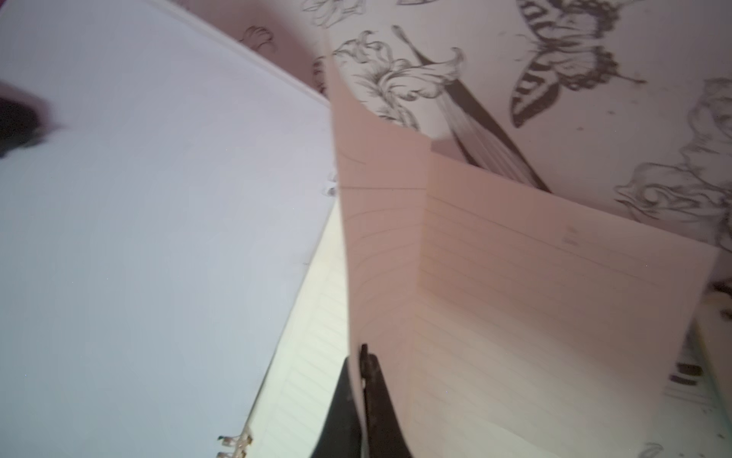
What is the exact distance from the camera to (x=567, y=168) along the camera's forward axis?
0.482 ft

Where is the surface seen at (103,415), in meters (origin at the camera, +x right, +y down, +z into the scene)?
(-0.153, 0.106, 0.154)

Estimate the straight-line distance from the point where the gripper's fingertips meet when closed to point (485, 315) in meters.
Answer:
0.090

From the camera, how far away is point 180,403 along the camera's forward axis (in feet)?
0.519

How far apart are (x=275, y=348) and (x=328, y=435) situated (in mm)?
127

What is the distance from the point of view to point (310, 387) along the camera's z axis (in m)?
0.168

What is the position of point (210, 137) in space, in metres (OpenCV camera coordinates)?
(-0.071, -0.039, 0.122)

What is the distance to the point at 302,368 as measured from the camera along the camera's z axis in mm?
171

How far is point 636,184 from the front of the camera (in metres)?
0.138

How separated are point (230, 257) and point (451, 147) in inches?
5.77

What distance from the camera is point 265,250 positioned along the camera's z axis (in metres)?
0.151

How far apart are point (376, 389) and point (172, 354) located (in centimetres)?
14.4

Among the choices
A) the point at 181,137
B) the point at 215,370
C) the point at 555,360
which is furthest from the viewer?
the point at 215,370

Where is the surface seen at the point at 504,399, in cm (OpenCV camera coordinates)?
(8.0, 8.9, 14.1)

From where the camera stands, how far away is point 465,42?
17.1 centimetres

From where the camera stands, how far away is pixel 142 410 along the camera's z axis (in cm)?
15.6

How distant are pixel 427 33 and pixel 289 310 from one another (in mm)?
203

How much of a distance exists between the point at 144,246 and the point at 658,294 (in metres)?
0.260

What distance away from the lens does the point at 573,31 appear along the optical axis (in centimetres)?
15.5

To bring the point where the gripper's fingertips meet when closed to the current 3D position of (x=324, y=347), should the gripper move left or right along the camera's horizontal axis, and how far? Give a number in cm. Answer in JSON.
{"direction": "left", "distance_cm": 2.4}

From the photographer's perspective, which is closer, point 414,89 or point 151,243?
point 151,243

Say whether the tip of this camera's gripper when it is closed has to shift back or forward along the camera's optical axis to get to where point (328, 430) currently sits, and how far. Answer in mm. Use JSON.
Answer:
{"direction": "back", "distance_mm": 29}

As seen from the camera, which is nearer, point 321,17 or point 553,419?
point 553,419

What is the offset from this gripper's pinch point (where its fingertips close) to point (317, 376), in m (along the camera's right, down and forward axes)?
(-0.028, 0.042, 0.073)

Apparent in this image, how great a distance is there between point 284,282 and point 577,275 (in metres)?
0.176

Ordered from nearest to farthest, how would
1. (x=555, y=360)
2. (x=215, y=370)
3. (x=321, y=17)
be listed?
(x=555, y=360)
(x=215, y=370)
(x=321, y=17)

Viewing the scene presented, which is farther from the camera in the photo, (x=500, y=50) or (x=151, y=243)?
(x=500, y=50)
